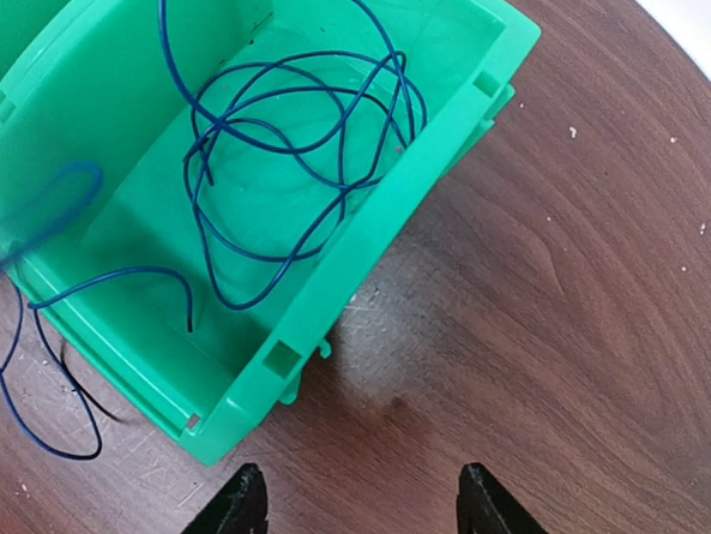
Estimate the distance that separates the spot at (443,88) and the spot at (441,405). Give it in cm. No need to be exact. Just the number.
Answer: 13
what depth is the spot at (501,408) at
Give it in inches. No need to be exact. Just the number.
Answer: 7
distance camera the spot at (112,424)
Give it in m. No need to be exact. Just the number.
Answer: 0.15
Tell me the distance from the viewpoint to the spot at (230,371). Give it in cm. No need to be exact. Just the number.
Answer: 16
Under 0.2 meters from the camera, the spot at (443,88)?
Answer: yes
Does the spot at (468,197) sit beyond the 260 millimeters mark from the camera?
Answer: no
